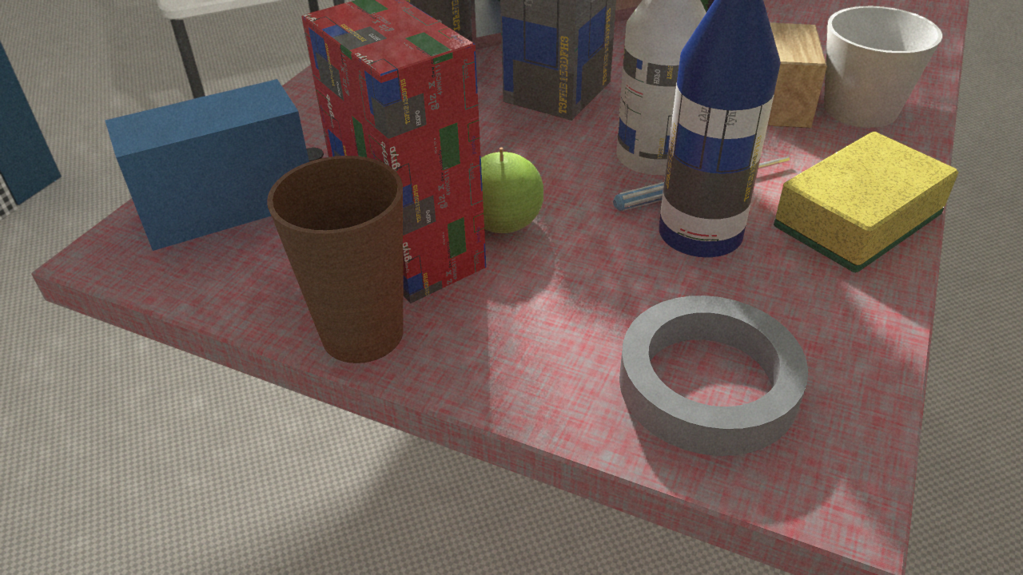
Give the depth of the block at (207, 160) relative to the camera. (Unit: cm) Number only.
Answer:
59.0
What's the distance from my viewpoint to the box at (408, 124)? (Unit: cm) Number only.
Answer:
48.1
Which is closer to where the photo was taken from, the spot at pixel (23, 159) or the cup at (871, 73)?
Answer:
cup at (871, 73)
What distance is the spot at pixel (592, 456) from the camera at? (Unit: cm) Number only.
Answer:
46.8
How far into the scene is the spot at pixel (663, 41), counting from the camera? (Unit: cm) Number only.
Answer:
60.0
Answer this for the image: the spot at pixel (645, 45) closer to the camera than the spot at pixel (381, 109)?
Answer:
Nope.
